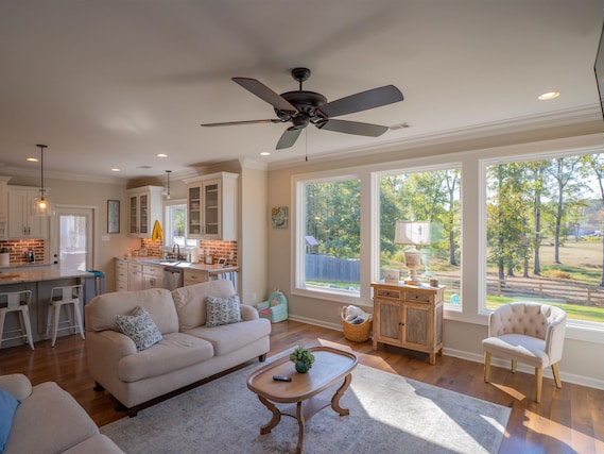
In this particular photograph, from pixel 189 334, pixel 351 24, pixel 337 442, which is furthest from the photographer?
pixel 189 334

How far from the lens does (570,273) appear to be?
3.71 metres

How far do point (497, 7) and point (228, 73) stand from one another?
5.49ft

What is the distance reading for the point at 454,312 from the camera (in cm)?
423

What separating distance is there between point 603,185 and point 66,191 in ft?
27.6

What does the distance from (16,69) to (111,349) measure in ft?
7.32

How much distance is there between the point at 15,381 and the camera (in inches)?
86.0

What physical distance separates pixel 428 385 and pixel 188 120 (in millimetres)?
3610

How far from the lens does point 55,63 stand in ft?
7.37

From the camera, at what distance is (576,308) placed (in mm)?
3666

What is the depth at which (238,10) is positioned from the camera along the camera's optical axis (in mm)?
1756

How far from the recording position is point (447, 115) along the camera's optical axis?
3.52m

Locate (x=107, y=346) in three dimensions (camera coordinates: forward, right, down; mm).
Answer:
(2885, -1677, 1024)

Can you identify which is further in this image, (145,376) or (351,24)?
(145,376)

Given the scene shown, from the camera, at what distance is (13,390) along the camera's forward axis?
6.92 feet

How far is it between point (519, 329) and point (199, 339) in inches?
130

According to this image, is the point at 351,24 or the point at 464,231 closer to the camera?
the point at 351,24

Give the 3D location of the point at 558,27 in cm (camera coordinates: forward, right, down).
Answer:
(199, 145, -113)

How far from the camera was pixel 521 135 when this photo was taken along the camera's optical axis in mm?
3795

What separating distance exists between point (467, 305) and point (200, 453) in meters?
3.28

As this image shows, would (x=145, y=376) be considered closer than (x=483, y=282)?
Yes

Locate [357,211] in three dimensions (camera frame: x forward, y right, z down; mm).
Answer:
(5134, 816, -238)

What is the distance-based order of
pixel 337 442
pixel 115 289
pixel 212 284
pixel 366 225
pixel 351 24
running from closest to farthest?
1. pixel 351 24
2. pixel 337 442
3. pixel 212 284
4. pixel 366 225
5. pixel 115 289
